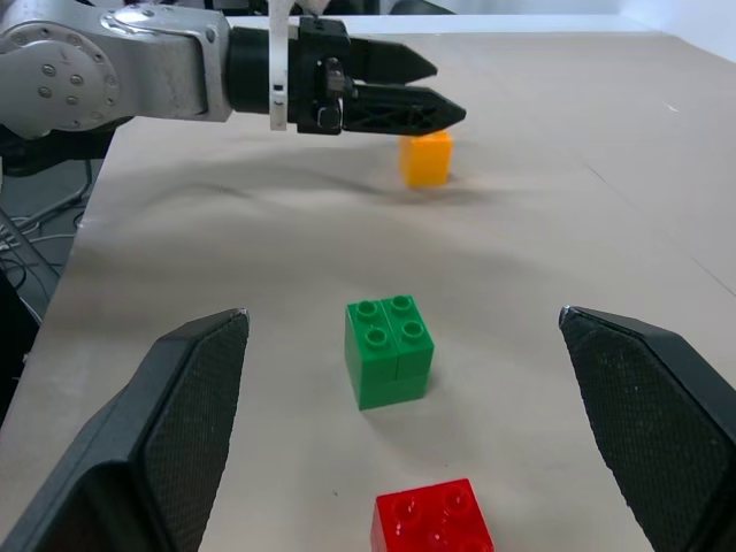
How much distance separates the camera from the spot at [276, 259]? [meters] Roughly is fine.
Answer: 0.26 m.
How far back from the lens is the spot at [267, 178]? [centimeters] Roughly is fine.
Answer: 33 cm.
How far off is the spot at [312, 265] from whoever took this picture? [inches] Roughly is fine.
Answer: 10 in.
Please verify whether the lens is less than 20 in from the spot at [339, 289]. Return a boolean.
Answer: True
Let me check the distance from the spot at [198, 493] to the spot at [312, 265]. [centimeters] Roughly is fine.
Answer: 19 cm.
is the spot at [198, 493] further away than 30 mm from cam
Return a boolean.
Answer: True
